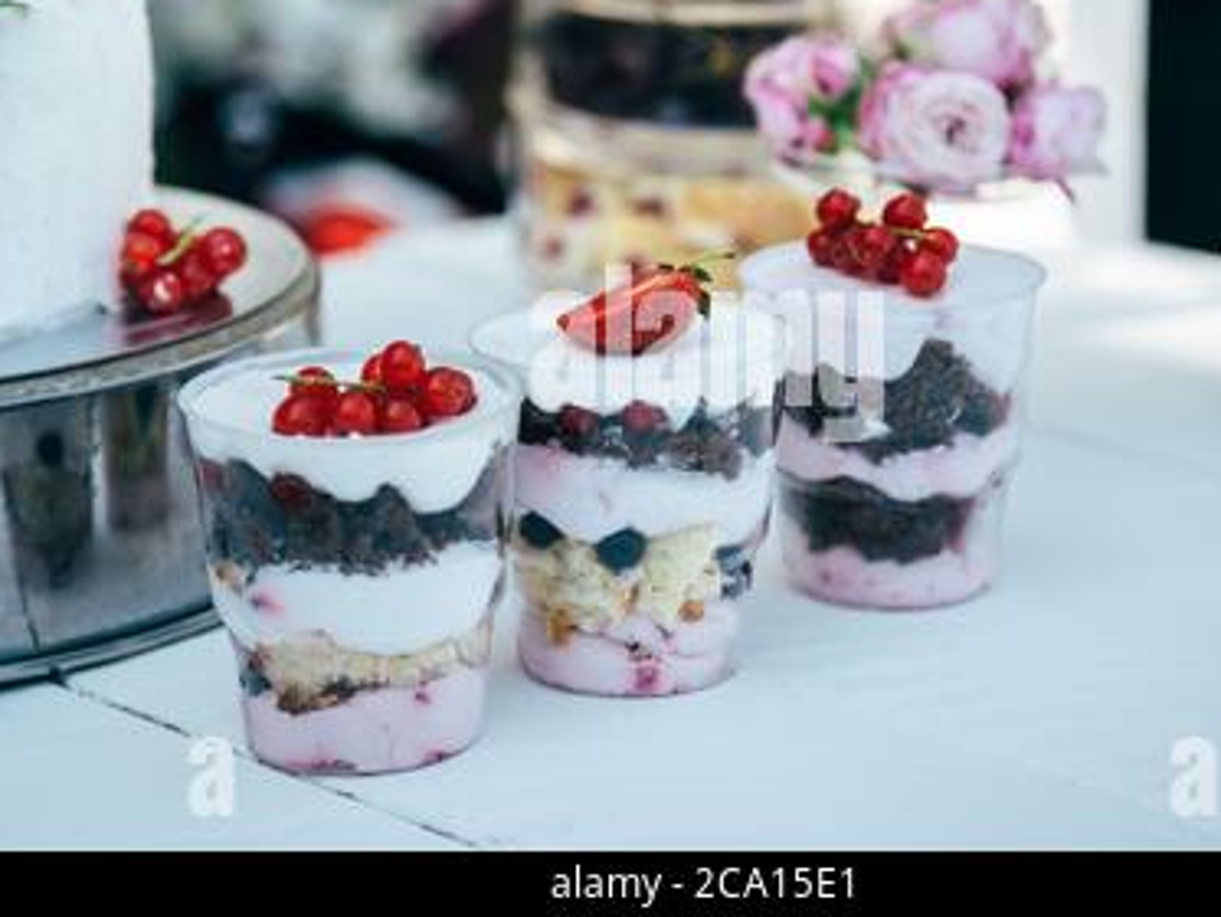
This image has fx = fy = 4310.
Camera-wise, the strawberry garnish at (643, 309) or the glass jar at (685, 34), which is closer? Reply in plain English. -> That's the strawberry garnish.
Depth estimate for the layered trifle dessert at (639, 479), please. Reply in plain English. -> I'd say 106.5 cm.
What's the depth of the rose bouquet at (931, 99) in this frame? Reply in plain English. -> Roughly 119.7 cm from the viewpoint.
